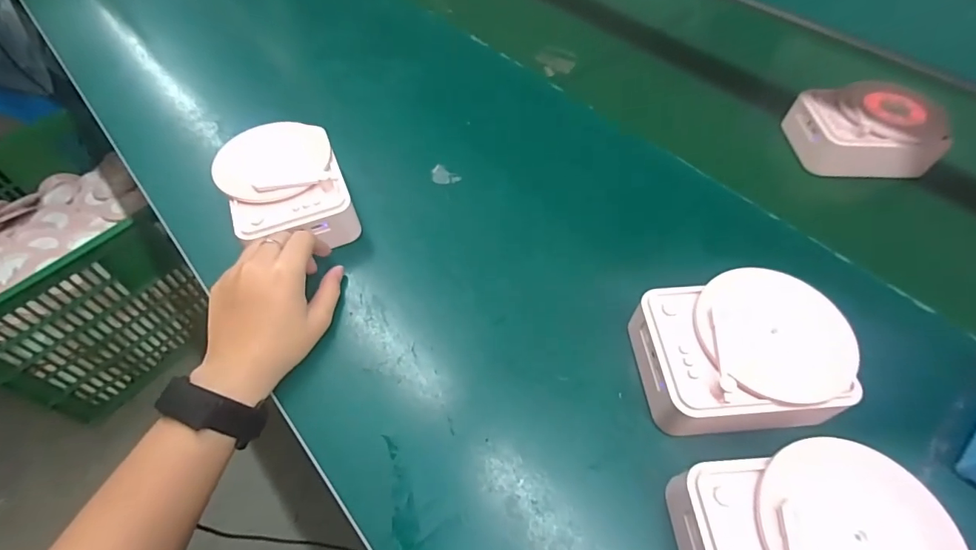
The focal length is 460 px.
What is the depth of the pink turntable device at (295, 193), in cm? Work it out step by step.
Edges: (214, 183), (346, 184)
Physical span: about 12.0 cm
Span in pixels = sqrt((346 - 214)^2 + (184 - 183)^2) = 132 px
Distance from the camera = focal length * physical span / span in pixels = 460 * 12.0 / 132 = 41.8 cm
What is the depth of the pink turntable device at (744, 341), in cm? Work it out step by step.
Edges: (633, 351), (860, 351)
Physical span: about 16.2 cm
Span in pixels = 860 - 633 = 227 px
Distance from the camera = focal length * physical span / span in pixels = 460 * 16.2 / 227 = 32.8 cm
